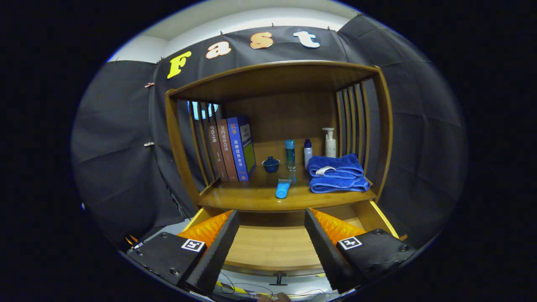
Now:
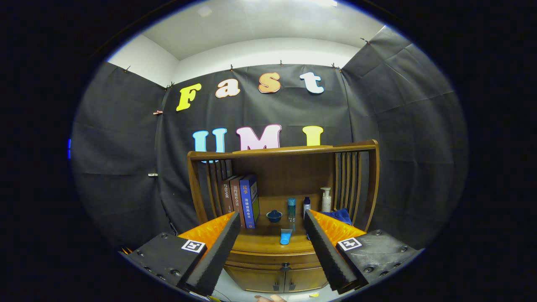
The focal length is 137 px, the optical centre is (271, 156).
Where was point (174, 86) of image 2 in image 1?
[164, 59]
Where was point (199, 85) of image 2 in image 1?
[188, 53]
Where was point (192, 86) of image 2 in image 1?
[182, 54]
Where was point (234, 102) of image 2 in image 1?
[225, 60]
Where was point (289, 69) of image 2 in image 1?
[281, 30]
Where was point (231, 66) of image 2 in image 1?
[221, 32]
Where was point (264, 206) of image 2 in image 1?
[259, 155]
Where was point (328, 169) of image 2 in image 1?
[330, 108]
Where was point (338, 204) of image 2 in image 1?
[345, 149]
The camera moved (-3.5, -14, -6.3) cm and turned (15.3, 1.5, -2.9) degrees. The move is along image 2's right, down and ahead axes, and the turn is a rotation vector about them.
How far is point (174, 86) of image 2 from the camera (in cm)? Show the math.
Match in image 1: (164, 59)
Lens distortion: too large to triangulate
Depth by eye ≈ 101.8 cm
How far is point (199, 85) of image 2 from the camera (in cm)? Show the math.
Match in image 1: (188, 53)
Lens distortion: too large to triangulate
Depth by eye ≈ 102.7 cm
